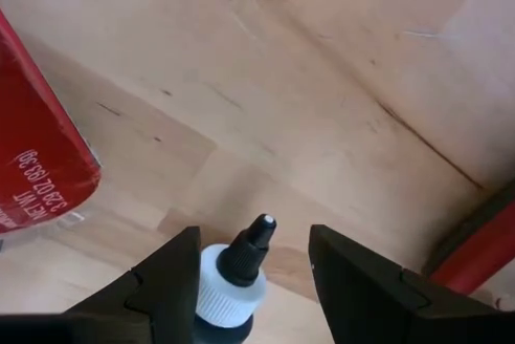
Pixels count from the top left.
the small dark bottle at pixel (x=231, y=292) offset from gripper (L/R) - Left: 1.0 centimetres.
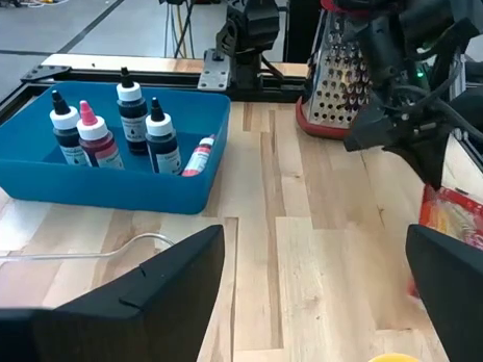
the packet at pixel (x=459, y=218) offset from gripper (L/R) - Right: 19.2 centimetres.
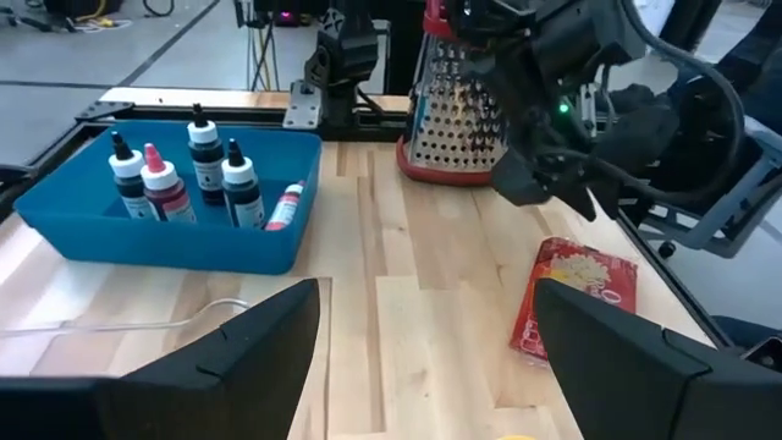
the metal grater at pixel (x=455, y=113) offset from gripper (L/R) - Right: 6.3 centimetres.
